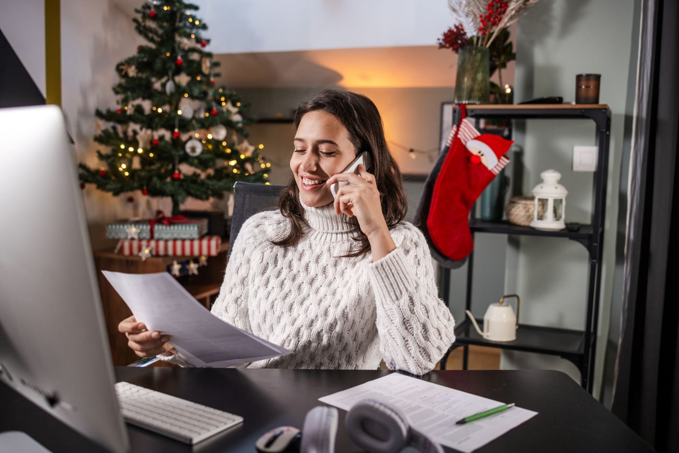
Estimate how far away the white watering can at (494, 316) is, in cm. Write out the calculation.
Endpoints: (465, 312), (519, 312)
Real size ~ 21.9 cm
Size in the image = 519 - 465 = 54 px
Focal length ~ 590 px
Depth = focal length * real size / size in the image = 590 * 21.9 / 54 = 239.3 cm
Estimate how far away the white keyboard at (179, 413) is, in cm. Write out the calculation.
Endpoints: (115, 385), (242, 422)
Real size ~ 18.4 cm
Size in the image = sqrt((242 - 115)**2 + (422 - 385)**2) = 132 px
Depth = focal length * real size / size in the image = 590 * 18.4 / 132 = 82.2 cm
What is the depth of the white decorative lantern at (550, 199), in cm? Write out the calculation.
Endpoints: (550, 169), (547, 230)
Real size ~ 24.6 cm
Size in the image = sqrt((550 - 547)**2 + (230 - 169)**2) = 61 px
Depth = focal length * real size / size in the image = 590 * 24.6 / 61 = 237.9 cm
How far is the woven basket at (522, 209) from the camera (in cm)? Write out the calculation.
Endpoints: (505, 210), (544, 210)
Real size ~ 16.2 cm
Size in the image = 544 - 505 = 39 px
Depth = focal length * real size / size in the image = 590 * 16.2 / 39 = 245.1 cm
